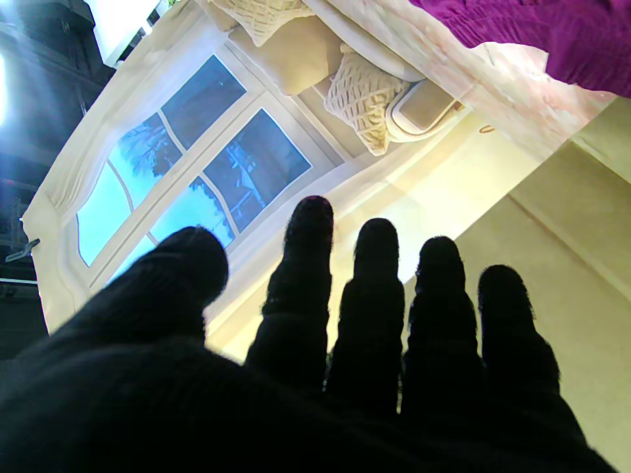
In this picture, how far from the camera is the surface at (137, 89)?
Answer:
105.4 cm
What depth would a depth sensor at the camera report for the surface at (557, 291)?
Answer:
20.8 cm
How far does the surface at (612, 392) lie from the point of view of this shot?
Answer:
18.1 cm
